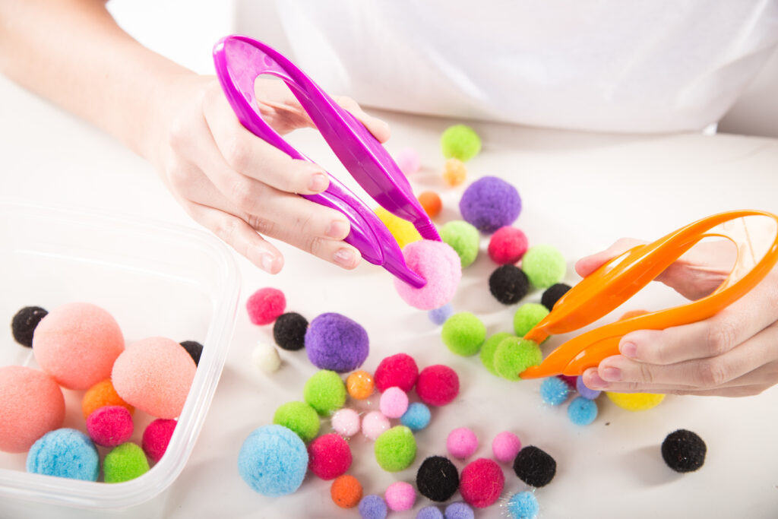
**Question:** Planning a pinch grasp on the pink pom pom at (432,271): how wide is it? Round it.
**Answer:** 4 cm

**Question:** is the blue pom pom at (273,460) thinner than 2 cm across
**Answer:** no

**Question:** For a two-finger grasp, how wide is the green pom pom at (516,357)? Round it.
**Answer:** 2 cm

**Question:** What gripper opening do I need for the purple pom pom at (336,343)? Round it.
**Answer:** 4 cm

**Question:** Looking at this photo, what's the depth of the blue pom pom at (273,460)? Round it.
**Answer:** 42 cm

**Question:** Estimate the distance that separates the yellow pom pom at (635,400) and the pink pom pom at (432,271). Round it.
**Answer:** 14 cm

